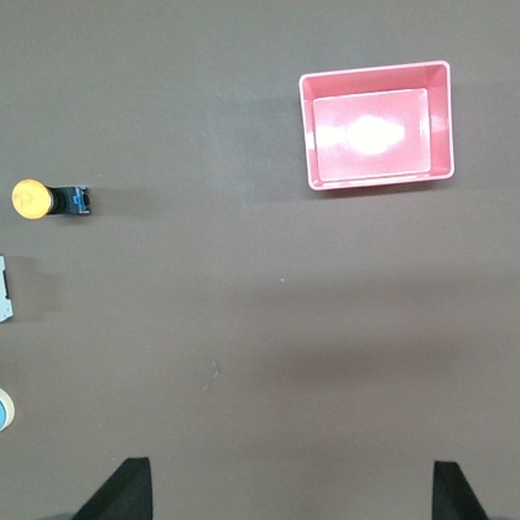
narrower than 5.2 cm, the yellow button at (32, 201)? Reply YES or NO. YES
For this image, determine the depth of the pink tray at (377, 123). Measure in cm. 52.5 cm.
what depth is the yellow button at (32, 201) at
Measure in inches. Close to 18.6 in.
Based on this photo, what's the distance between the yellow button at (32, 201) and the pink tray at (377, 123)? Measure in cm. Around 36.4 cm.
